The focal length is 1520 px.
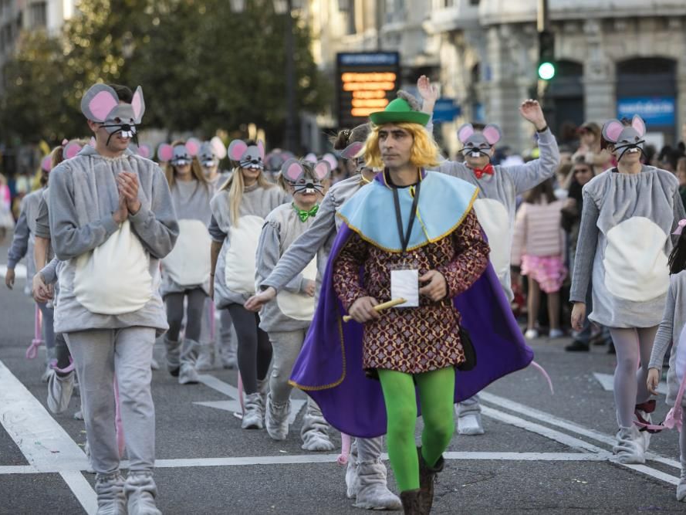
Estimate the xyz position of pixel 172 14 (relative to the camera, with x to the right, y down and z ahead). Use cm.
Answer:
(-573, -817, 5102)

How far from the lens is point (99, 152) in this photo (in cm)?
710

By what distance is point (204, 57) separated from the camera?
155 feet

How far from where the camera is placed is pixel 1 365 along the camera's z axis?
42.6 ft

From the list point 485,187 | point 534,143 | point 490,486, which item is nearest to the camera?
point 490,486

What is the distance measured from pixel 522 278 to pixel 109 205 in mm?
9848

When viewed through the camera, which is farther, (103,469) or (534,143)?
(534,143)

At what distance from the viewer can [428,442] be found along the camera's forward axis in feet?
21.6

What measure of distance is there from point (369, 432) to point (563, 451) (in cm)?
225

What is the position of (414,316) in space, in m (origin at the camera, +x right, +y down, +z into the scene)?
(0.30, 0.25, 6.38)

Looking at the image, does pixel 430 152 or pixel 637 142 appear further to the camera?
pixel 637 142

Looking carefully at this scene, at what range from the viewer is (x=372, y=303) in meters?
6.33

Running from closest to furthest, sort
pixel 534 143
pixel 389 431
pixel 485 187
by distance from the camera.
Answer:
pixel 389 431 < pixel 485 187 < pixel 534 143

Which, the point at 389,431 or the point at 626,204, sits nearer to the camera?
the point at 389,431

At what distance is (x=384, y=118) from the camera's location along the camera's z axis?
6421 millimetres

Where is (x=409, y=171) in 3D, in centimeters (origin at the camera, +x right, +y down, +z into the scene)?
(29, -37, 653)

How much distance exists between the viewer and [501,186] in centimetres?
957

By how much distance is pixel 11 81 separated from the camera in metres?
65.0

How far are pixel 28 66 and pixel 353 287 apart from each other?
57.7 metres

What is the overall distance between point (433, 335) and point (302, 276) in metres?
3.27

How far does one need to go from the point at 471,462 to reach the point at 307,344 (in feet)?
6.64

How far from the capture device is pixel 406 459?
6.36 m

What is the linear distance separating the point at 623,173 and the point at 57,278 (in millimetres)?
3394
